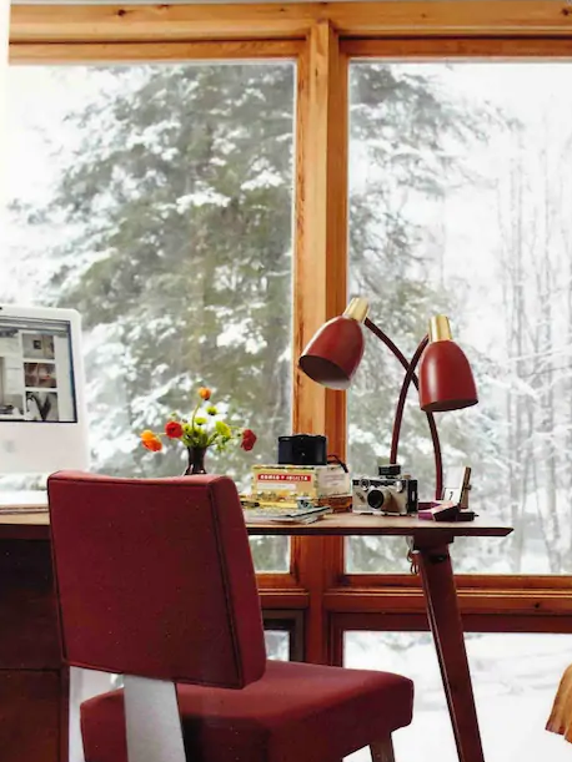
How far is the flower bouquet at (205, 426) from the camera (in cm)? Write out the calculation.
Edge pixels: (141, 445), (212, 391)
True size ≈ 20.1 cm
Apparent size = √((212 − 141)² + (445 − 391)²) = 89 px
Focal length ≈ 1070 px
Depth = focal length × true size ÷ apparent size = 1070 × 20.1 ÷ 89 = 241.7 cm
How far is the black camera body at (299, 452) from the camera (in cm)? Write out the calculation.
Edge pixels: (277, 450), (327, 450)
True size ≈ 10.9 cm
Apparent size = 327 − 277 = 50 px
Depth = focal length × true size ÷ apparent size = 1070 × 10.9 ÷ 50 = 233.3 cm
